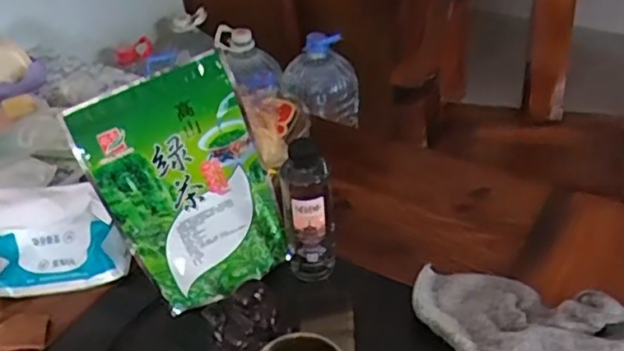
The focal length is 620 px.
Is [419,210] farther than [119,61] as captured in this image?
No

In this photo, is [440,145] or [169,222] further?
[440,145]

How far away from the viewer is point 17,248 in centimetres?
74.7

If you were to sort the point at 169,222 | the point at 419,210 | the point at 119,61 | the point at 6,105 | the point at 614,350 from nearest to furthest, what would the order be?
the point at 614,350
the point at 169,222
the point at 419,210
the point at 6,105
the point at 119,61

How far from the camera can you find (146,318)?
740 mm

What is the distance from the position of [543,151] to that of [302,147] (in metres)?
0.875

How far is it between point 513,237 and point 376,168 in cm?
20.1

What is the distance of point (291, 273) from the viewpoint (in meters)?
0.718

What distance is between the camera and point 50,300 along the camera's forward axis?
2.374ft

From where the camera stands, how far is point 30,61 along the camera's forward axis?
4.918ft

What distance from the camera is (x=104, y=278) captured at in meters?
0.731

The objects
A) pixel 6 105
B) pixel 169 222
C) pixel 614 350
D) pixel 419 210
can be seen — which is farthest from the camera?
pixel 6 105

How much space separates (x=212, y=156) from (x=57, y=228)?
0.221m

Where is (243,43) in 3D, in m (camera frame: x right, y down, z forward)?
(-0.194, -0.373, 1.742)

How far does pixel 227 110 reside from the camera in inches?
26.10

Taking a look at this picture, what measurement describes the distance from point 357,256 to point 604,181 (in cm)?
91.8

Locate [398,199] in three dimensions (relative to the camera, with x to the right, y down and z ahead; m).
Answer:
(0.108, 0.031, 0.775)

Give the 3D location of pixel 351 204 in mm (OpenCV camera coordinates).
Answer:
(49, 36, 766)

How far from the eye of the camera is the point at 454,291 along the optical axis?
2.175ft

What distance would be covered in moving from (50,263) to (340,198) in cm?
35.9

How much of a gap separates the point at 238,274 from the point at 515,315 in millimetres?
297

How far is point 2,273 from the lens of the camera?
726 millimetres
